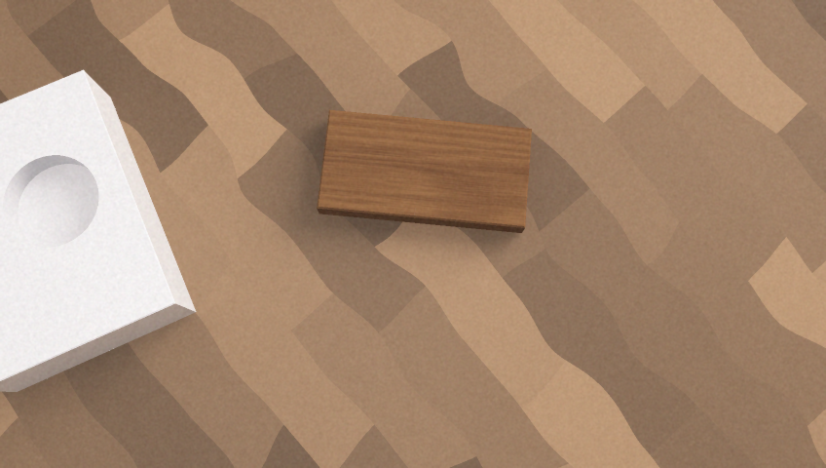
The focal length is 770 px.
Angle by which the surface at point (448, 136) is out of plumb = 90 degrees
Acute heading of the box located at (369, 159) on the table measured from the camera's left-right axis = 6 degrees
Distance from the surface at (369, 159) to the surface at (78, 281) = 14 cm
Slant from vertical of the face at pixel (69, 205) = 90 degrees
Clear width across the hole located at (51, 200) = 4 cm
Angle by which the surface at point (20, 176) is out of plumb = 1 degree
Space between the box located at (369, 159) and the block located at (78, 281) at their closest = 7 cm
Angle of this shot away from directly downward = 12 degrees
